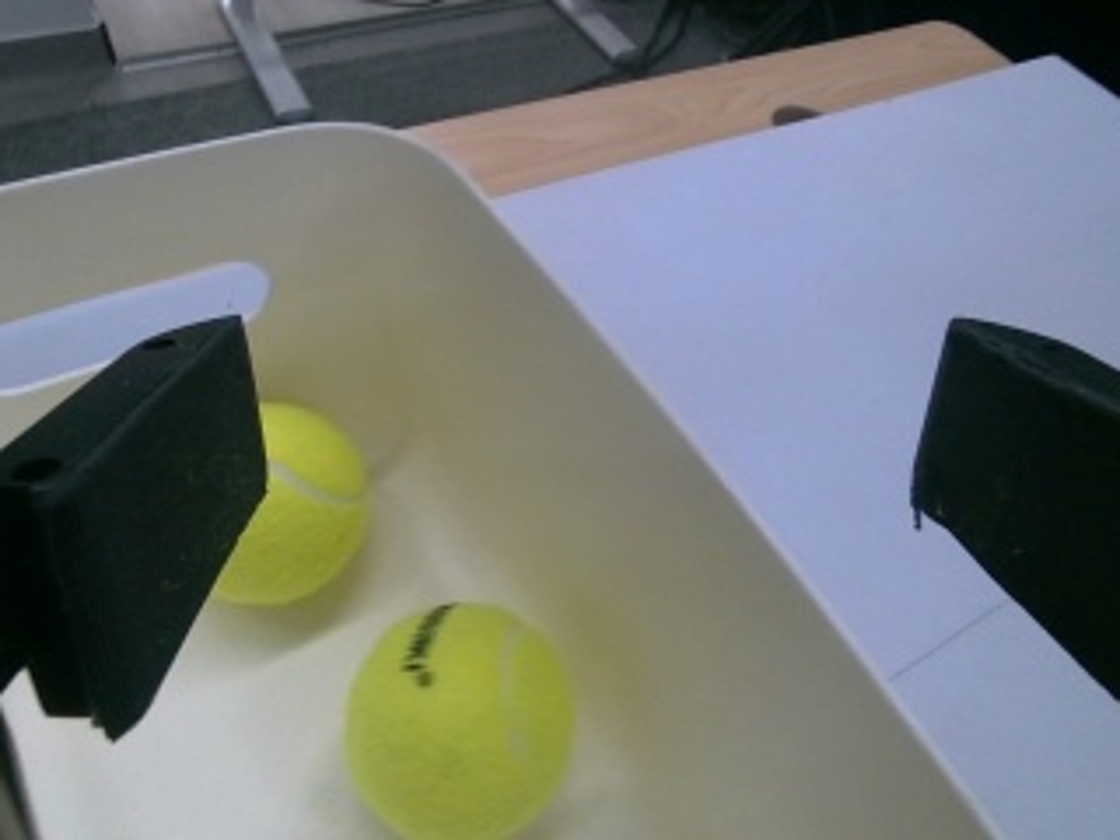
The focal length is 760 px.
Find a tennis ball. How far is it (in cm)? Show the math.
Position in the image: (463, 691)
Endpoints: (348, 721), (572, 721)
Span in the image = 572 - 348 = 224 px
True span ≈ 6.1 cm
Distance from the camera = focal length × true span / span in the image = 760 × 6.1 / 224 = 20.7 cm
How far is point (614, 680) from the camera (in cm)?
23.0
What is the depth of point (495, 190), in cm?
45.4
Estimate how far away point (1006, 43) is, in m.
1.30
